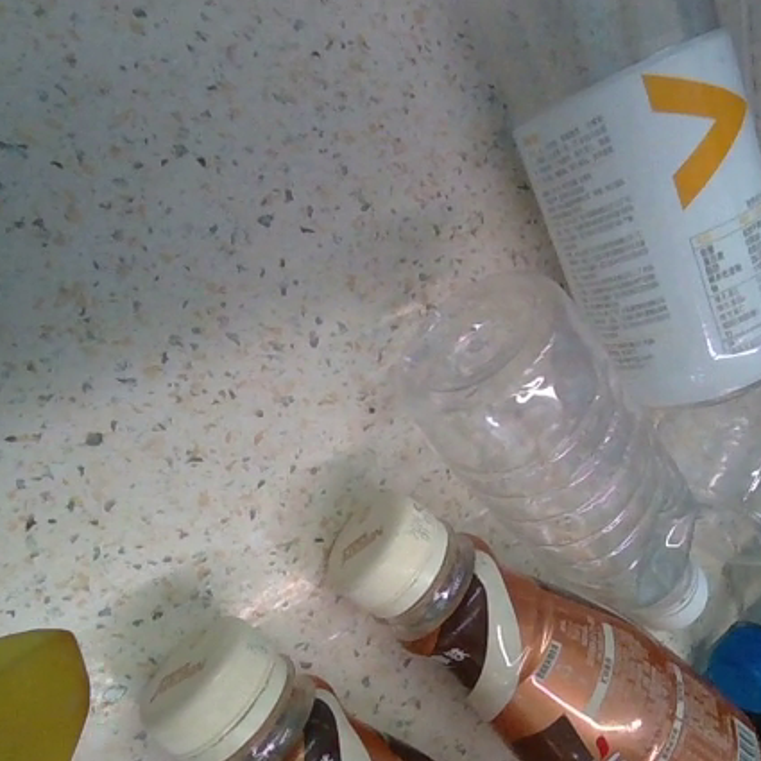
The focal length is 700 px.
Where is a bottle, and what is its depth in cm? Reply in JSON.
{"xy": [588, 699], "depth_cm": 19.5}
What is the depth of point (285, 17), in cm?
18.4
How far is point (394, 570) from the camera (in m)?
0.177
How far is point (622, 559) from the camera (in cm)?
21.1
